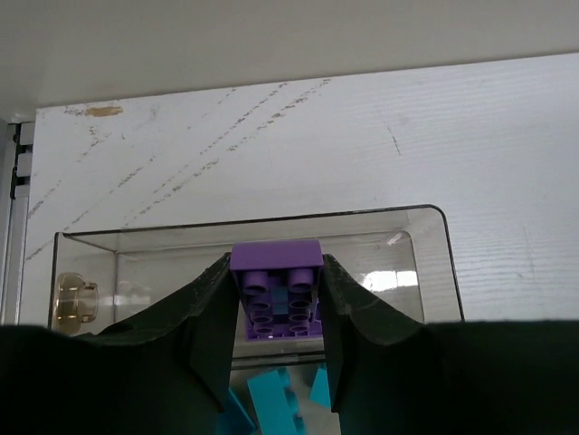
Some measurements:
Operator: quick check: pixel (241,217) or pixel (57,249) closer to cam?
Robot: pixel (57,249)
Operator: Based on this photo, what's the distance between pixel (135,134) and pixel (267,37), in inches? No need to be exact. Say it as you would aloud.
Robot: five inches
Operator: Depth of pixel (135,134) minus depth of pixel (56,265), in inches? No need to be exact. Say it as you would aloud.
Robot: three inches
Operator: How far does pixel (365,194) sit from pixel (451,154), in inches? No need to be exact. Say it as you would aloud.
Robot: three inches
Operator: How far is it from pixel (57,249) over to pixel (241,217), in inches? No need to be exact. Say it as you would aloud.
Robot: five inches
